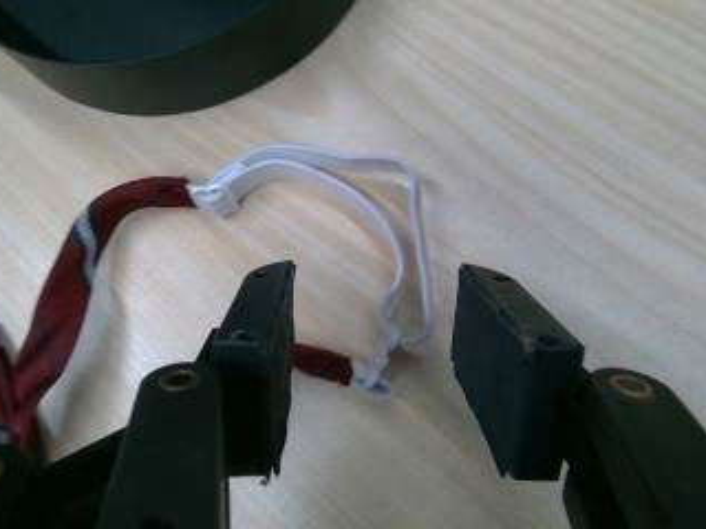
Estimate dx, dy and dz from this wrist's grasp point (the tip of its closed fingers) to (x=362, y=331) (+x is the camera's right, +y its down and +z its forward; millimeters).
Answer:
(0, 13, 27)

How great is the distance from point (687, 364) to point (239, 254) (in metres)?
0.129

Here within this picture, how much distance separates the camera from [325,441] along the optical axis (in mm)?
134

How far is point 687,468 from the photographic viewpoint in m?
0.055

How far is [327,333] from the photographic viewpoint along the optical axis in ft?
0.461

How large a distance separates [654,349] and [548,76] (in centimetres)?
8.6

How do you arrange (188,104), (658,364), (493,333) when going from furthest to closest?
(188,104), (658,364), (493,333)

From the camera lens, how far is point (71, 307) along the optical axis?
137 millimetres

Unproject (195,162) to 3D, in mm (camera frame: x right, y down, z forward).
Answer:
(-52, -34, 155)

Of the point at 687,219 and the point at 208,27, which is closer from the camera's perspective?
the point at 687,219

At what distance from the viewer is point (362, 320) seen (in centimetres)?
14.0

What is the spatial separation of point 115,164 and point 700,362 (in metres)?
0.184

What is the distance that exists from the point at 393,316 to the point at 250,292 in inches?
2.46

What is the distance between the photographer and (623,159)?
0.472ft

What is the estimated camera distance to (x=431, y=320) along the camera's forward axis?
13.7 centimetres

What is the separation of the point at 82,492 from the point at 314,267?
9.2 cm

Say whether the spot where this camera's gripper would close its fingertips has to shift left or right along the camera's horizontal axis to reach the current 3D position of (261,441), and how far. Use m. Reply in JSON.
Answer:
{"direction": "left", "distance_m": 0.017}

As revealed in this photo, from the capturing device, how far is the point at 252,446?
7.4cm

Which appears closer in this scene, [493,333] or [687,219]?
[493,333]

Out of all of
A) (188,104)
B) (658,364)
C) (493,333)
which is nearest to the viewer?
(493,333)

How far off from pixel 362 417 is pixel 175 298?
6.7cm

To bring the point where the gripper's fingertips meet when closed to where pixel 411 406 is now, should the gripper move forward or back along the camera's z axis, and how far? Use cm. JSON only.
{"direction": "forward", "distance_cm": 2.2}

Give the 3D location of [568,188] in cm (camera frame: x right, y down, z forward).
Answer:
(6.3, -2.2, 14.3)

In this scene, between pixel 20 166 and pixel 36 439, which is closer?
pixel 36 439

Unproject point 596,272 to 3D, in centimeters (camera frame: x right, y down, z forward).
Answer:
(6.8, 0.2, 13.8)

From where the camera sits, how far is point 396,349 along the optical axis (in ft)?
0.454

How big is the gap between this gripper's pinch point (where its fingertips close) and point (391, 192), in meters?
0.046
